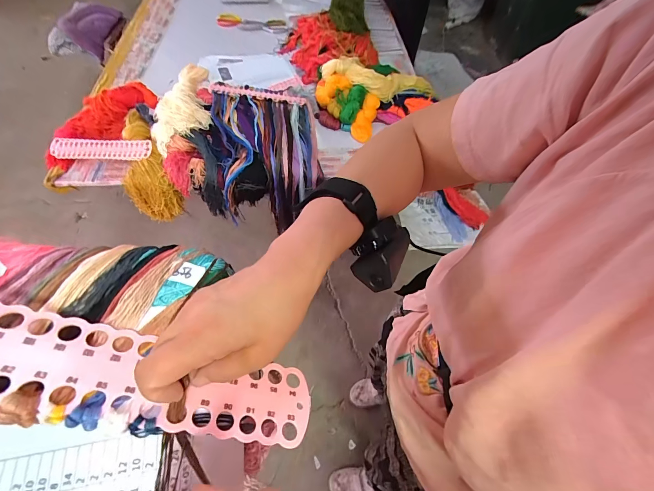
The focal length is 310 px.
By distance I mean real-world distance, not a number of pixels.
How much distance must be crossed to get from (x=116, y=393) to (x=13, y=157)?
1782mm

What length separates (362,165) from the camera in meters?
0.285

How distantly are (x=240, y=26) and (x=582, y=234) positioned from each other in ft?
4.418

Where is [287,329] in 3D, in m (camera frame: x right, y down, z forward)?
(-0.025, 0.053, 0.194)

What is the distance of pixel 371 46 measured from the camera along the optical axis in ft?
4.018

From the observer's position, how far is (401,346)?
1.352 ft

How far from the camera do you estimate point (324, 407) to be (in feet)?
3.670

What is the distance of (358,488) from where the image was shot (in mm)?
970

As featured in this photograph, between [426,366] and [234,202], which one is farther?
[234,202]

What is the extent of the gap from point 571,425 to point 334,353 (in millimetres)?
1106

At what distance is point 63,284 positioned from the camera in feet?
0.739

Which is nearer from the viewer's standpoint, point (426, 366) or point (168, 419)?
point (168, 419)

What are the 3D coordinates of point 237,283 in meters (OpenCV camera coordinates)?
(-0.057, 0.024, 0.197)

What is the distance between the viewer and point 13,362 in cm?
17.8

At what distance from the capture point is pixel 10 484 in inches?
7.00

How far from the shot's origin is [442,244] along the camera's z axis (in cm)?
157.8

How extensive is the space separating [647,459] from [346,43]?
1.352m

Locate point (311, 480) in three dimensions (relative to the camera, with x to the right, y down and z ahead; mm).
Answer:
(-52, 761, 1002)

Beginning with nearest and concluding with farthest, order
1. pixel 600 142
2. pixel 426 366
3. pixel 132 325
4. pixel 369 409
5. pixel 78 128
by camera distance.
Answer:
pixel 600 142 → pixel 132 325 → pixel 426 366 → pixel 78 128 → pixel 369 409

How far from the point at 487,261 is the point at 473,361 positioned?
3.17 inches

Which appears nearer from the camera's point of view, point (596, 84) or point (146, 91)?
point (596, 84)

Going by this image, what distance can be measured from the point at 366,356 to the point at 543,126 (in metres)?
1.152

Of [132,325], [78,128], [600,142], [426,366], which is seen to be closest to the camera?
[600,142]
